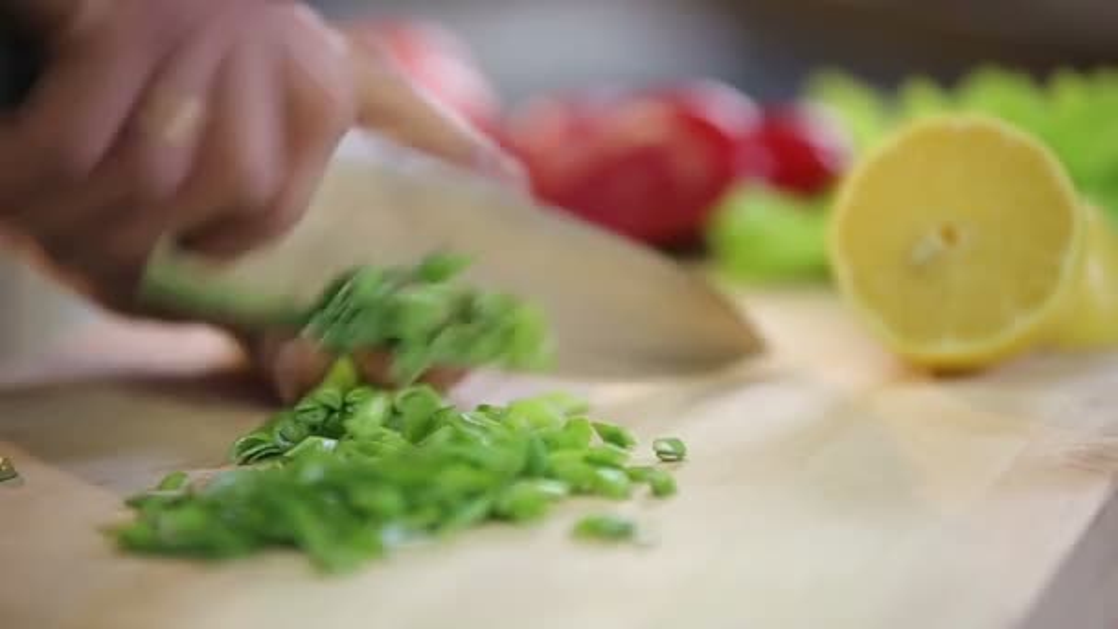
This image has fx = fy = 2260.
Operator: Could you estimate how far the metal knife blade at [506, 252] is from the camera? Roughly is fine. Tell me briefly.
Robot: Looks like 595 millimetres.
